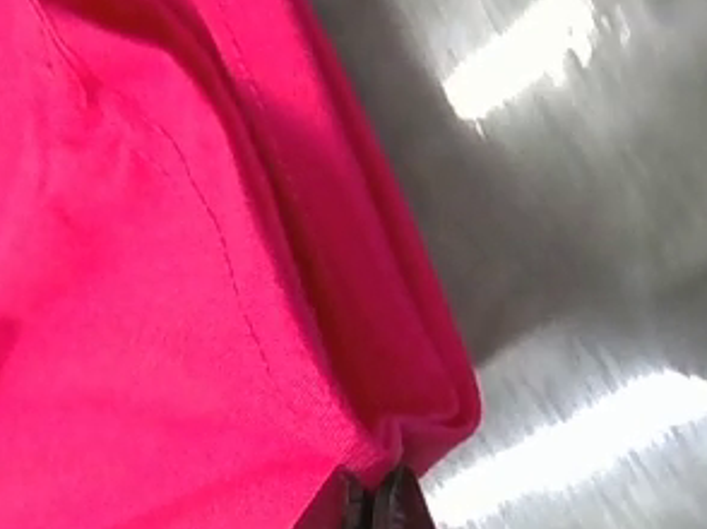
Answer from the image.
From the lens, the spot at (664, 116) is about 15 centimeters away.
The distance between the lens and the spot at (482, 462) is 18 centimeters.
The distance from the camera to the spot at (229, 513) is 20 centimeters.
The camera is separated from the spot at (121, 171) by 19 centimeters.
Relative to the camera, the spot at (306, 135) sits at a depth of 17 centimeters.
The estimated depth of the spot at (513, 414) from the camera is 18 centimeters.
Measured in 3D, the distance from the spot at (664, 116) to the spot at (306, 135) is 6 centimeters.
